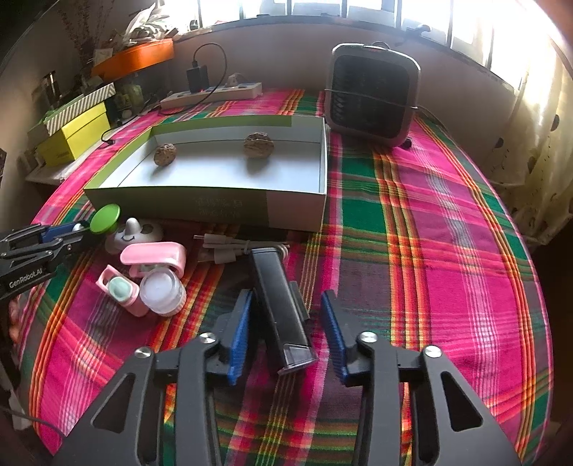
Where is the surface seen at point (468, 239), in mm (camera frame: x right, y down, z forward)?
(175, -1, 156)

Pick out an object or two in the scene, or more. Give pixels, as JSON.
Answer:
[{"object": "clear screw-top jar", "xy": [163, 291]}, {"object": "bundled white cable", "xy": [229, 249]}]

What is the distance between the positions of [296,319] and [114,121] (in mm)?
713

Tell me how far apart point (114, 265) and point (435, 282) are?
25.1cm

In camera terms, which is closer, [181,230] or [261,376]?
[261,376]

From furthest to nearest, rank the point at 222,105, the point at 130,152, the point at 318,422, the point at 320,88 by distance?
1. the point at 320,88
2. the point at 222,105
3. the point at 130,152
4. the point at 318,422

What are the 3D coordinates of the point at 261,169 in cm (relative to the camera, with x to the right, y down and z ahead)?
(-2.3, -7.1, 21.2)

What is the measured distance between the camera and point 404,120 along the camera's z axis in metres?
0.21

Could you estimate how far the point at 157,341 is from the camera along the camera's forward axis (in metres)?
0.11

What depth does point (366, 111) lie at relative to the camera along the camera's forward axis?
222mm

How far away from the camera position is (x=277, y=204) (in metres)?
0.14

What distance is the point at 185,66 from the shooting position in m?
0.47

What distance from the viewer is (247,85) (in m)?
0.41

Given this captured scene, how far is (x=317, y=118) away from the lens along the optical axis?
0.721ft

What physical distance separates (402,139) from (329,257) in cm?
20.0

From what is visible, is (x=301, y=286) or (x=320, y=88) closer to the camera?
(x=301, y=286)

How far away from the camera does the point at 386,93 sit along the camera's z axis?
0.19m

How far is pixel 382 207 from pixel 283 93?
1.369 feet
